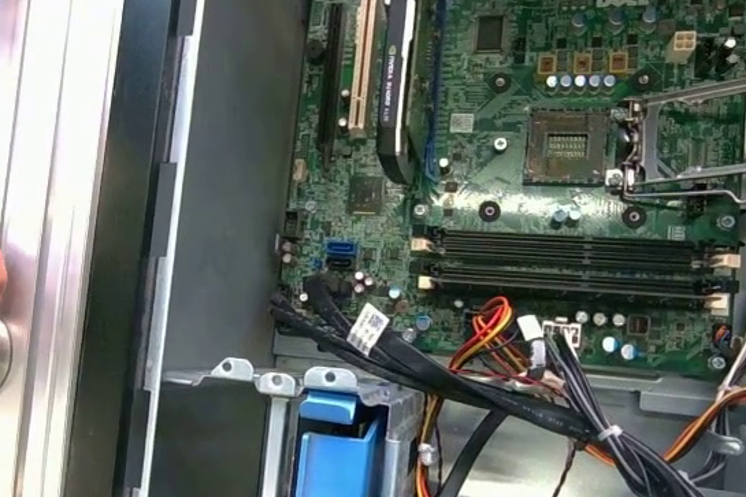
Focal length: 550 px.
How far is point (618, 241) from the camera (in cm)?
27.9
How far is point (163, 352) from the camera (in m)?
0.178
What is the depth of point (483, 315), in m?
0.269
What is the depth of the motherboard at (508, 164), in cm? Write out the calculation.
Actual span ~ 23.8 cm
Endpoints: (296, 145), (743, 185)
Span in the image = sqrt((743 - 296)**2 + (185 - 145)**2) = 449 px
Depth = focal length * actual span / span in the image = 550 * 23.8 / 449 = 29.2 cm
